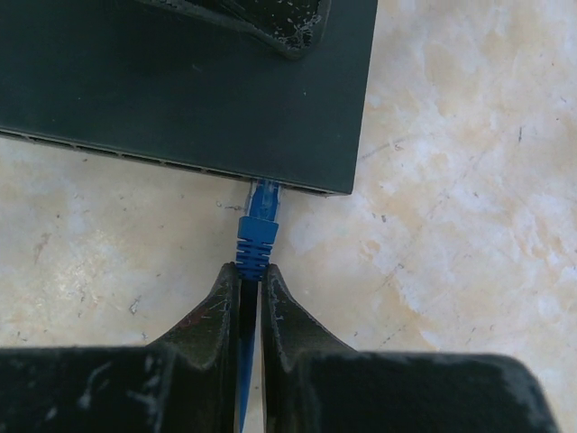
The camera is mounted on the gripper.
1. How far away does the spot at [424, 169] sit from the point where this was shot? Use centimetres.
17.9
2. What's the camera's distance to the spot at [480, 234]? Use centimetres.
18.7
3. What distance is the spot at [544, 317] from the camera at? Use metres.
0.197
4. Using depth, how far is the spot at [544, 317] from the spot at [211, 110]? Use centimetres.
18.6
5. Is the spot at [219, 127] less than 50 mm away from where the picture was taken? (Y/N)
N
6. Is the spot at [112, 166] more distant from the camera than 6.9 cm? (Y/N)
Y
